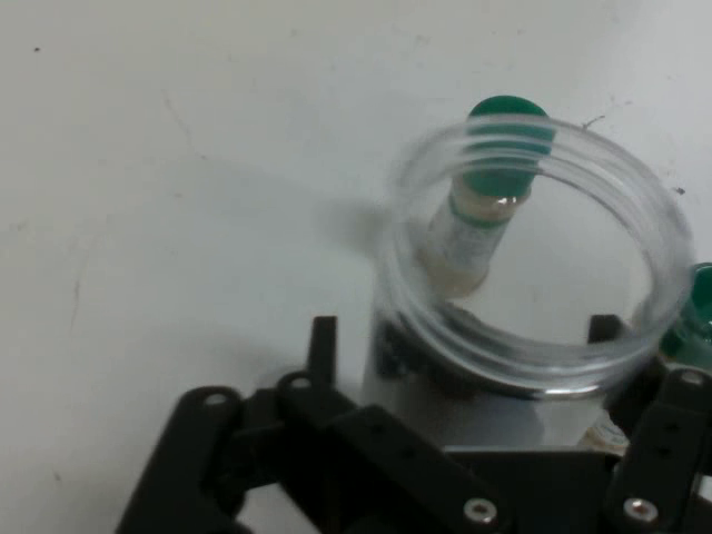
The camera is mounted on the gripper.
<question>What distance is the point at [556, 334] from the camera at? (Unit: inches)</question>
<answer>13 inches</answer>
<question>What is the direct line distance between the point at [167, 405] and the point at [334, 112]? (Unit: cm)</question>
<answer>20 centimetres</answer>
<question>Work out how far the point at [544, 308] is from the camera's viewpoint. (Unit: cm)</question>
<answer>34 centimetres</answer>
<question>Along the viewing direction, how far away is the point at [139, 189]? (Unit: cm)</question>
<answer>35 centimetres</answer>
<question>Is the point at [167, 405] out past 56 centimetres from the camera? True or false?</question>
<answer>false</answer>
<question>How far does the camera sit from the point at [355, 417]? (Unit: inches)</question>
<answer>5 inches</answer>
